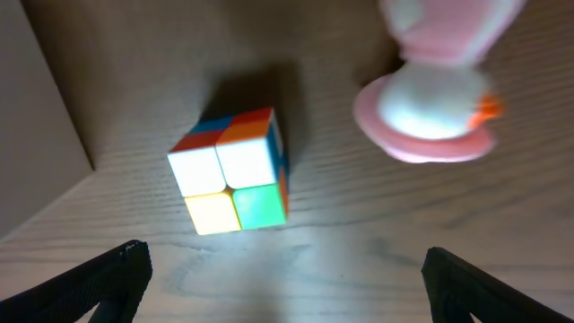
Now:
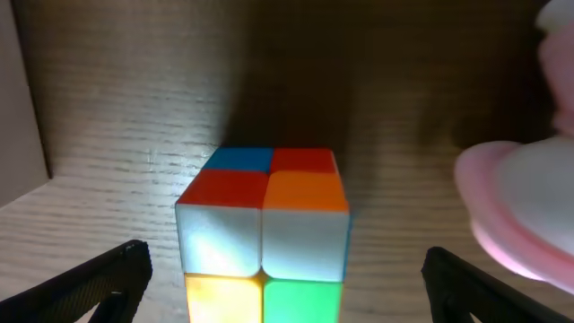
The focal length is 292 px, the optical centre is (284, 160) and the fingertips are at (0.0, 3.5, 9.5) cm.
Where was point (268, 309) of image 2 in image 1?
[239, 210]
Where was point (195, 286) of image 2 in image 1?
[192, 204]
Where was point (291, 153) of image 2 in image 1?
[245, 115]
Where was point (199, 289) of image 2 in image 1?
[195, 206]
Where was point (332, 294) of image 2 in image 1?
[274, 192]
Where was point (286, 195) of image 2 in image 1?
[230, 135]
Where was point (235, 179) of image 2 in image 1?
[203, 137]
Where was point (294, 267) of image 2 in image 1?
[245, 179]
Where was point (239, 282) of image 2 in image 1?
[216, 195]
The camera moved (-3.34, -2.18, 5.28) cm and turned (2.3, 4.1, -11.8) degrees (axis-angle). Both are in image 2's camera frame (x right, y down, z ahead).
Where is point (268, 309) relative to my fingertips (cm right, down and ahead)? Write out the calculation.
In image 1: (239, 210)
Lens distortion: small
Without the rotation = (239, 210) rotated by (-2.3, -4.1, 11.8) degrees = (206, 210)
Shift in y = 210 − 309 = -99 px
Pixels from centre = 210 − 160 = 50 px
Depth = (focal length × move down − pixels from centre × move ahead) ÷ shift = (292 × (-2.18) − 50 × 5.28) ÷ (-99) = (-636.56 − 264) ÷ (-99) = -900.56 ÷ (-99) = 9.1 cm
Right of the camera = (x − centre x) × depth ÷ focal length = (268 − 284) × 9.1 ÷ 292 = -0.5 cm
Down from the camera = (y − centre y) × depth ÷ focal length = (309 − 160) × 9.1 ÷ 292 = 4.6 cm
From the fingertips = (right, down, depth) − fingertips = (-0.5, 4.6, 9.1) − (0.0, 3.5, 9.5) = (-0.5, 1.1, -0.4) cm
Between the fingers? yes
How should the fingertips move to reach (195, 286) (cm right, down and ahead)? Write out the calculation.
In image 1: (192, 204)
Lens distortion: small
Without the rotation = (192, 204) rotated by (-2.3, -4.1, 11.8) degrees = (159, 195)
Shift in y = 195 − 286 = -91 px
Pixels from centre = 195 − 160 = 35 px
Depth = (focal length × move down − pixels from centre × move ahead) ÷ shift = (292 × (-2.18) − 35 × 5.28) ÷ (-91) = (-636.56 − 184.8) ÷ (-91) = -821.36 ÷ (-91) = 9.0 cm
Right of the camera = (x − centre x) × depth ÷ focal length = (195 − 284) × 9.0 ÷ 292 = -2.7 cm
Down from the camera = (y − centre y) × depth ÷ focal length = (286 − 160) × 9.0 ÷ 292 = 3.9 cm
From the fingertips = (right, down, depth) − fingertips = (-2.7, 3.9, 9.0) − (0.0, 3.5, 9.5) = (-2.7, 0.4, -0.5) cm
Between the fingers? maybe
